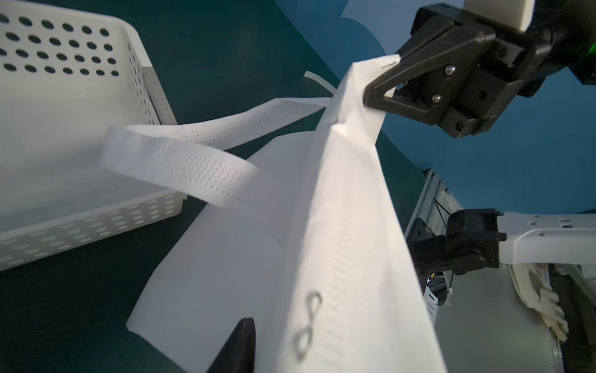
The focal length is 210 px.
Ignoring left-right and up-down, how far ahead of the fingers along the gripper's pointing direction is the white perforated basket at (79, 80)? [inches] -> about 8.8 in
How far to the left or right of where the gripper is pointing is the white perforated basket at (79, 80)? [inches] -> left 10.3 in
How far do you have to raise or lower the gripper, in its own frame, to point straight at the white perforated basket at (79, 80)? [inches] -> up 3.7 in
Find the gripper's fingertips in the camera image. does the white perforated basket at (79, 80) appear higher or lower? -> higher
